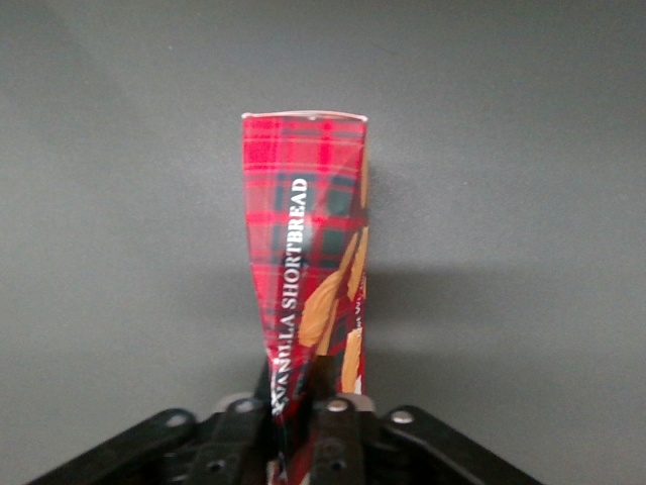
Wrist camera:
Of the red cookie box located at [307, 254] and point [619, 229], which sits deeper in the scene?
That's point [619, 229].
Quick one: depth of point [583, 66]?
I'd say 219mm.
Taking depth into account, what's the distance between point [74, 169] and the red cookie box located at [307, 254]?
roughly 204mm
Not the pixel distance, the real one: how far is point [443, 366] from point [296, 210]?
Close to 163mm.
Estimate the depth separation of point [74, 169] relative to point [296, 210].
Just about 127mm.
How far does point [477, 60] lie from the point of view of this shot?
Depth: 223mm.
How far away from the viewer does point [429, 426] sit?
That's 104mm.
From the camera, how far is point [443, 366]?
Maybe 232mm.
